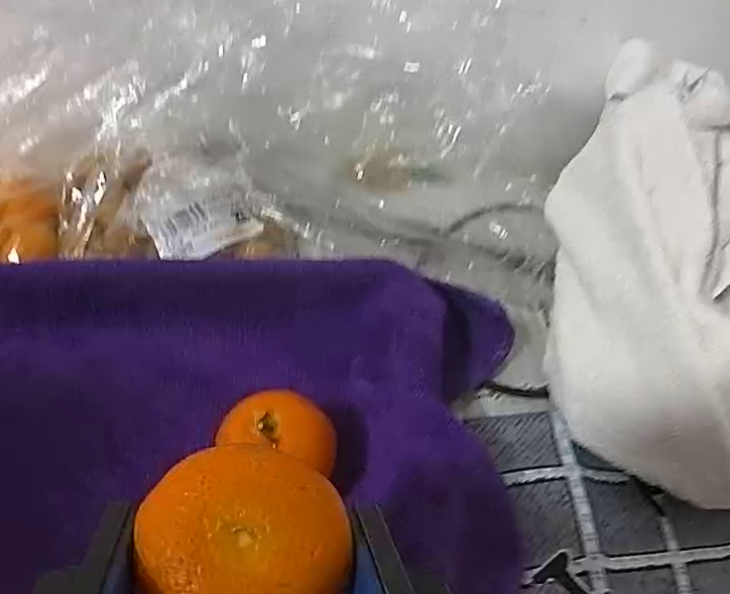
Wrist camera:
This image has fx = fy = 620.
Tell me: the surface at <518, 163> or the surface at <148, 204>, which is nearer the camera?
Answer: surface at <148, 204>
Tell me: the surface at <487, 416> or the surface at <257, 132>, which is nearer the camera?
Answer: surface at <487, 416>
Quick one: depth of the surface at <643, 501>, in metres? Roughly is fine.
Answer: 0.23
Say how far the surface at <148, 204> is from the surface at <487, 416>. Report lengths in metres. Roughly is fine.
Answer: 0.19
